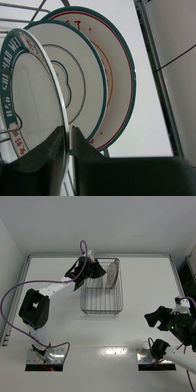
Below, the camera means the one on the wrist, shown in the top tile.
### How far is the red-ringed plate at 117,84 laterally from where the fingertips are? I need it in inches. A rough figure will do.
It's 2 inches right.

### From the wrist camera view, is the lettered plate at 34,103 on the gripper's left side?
Yes

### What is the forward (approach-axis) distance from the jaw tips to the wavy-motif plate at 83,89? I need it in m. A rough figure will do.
About 0.08 meters, forward only.

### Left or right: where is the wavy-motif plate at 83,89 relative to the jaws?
Hmm, right.

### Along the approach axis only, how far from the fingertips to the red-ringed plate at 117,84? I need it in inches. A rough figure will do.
3 inches more.

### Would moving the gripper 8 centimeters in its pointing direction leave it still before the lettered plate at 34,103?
No

